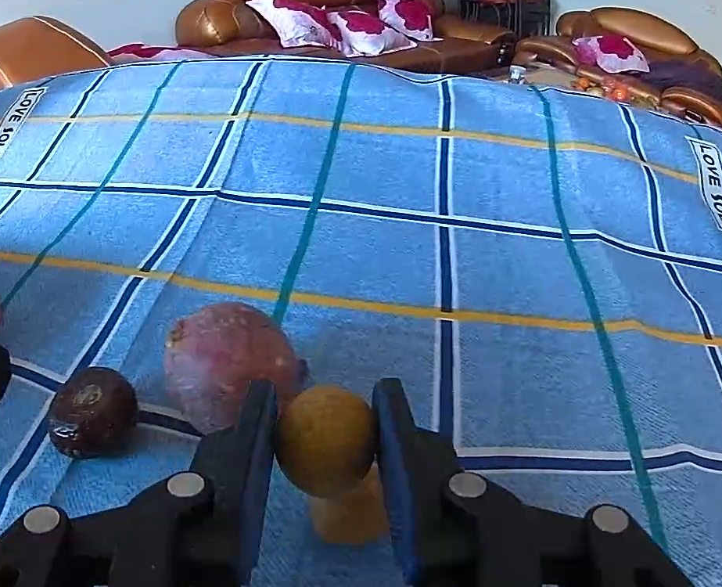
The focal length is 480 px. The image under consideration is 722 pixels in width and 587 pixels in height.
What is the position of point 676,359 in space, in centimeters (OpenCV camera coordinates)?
(15.9, 3.5, 20.3)

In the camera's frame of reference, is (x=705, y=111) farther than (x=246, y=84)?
Yes

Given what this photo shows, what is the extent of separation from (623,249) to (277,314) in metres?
0.214

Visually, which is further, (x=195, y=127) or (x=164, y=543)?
(x=195, y=127)

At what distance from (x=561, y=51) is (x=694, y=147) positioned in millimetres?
2990

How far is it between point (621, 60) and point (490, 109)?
3.007 metres

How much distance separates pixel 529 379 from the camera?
7.61 inches

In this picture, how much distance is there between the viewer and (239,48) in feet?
6.335

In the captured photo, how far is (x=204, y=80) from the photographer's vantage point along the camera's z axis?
353 mm

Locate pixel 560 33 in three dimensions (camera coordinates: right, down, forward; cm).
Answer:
(154.9, -191.9, 301.3)

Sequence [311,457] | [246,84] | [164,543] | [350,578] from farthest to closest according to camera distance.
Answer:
[246,84] → [350,578] → [311,457] → [164,543]

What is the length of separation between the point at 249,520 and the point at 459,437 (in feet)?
0.368

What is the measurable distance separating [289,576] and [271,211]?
0.204 meters

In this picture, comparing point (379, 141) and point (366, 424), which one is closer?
point (366, 424)

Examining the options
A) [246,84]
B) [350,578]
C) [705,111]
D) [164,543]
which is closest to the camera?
[164,543]

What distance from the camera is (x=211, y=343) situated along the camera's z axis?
147mm

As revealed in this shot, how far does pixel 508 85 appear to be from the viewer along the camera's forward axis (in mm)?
344

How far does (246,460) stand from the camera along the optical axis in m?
0.084

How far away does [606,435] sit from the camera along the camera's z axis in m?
0.169

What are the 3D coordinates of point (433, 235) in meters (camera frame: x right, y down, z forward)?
(0.042, -0.033, 0.271)

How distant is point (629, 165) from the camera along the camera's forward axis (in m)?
0.301

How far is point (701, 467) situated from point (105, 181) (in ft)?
1.261

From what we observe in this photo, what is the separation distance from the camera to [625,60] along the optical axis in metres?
2.493
